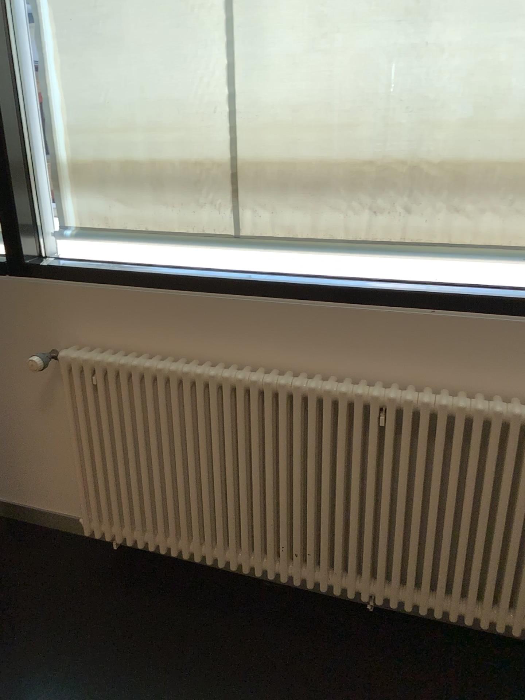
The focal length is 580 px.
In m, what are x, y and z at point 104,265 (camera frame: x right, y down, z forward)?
(-0.54, -0.26, 2.00)

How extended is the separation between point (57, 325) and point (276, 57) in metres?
1.17

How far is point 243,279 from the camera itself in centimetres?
180

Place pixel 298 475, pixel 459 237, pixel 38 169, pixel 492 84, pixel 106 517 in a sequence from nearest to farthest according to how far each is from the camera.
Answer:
pixel 492 84, pixel 459 237, pixel 298 475, pixel 38 169, pixel 106 517

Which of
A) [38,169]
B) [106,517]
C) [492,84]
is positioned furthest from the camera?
[106,517]

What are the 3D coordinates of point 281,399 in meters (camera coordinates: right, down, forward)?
(0.06, 0.17, 1.77)

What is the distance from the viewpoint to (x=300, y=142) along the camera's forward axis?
180 cm

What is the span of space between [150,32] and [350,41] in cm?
64

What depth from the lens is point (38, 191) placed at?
200cm

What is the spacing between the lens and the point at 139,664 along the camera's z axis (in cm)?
179

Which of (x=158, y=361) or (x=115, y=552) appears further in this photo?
(x=115, y=552)

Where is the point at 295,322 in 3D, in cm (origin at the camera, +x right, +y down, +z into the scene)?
(10, -6, 177)

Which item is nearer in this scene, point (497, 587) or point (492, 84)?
point (492, 84)

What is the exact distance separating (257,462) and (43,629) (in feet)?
2.94

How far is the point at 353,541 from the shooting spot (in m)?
1.85

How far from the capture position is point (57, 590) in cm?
207

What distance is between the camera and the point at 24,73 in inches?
74.8

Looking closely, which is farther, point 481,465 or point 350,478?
point 350,478

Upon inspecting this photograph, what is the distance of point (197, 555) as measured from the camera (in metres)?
2.11

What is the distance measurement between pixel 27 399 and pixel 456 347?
64.2 inches

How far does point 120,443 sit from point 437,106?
1481 mm

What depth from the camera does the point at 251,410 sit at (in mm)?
1817

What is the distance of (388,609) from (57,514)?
1388mm
